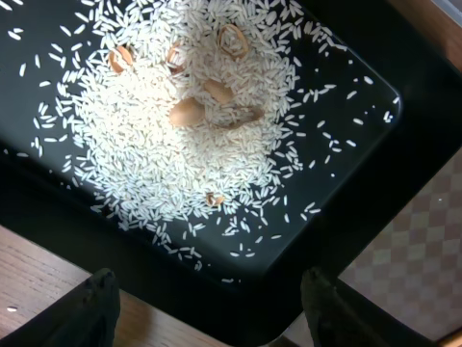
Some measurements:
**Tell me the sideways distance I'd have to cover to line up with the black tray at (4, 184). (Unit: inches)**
left 4.4 in

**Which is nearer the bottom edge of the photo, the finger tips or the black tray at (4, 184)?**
the finger tips

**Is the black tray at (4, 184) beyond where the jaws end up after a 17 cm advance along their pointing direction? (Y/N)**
N

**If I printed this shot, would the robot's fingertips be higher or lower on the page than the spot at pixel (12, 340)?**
higher

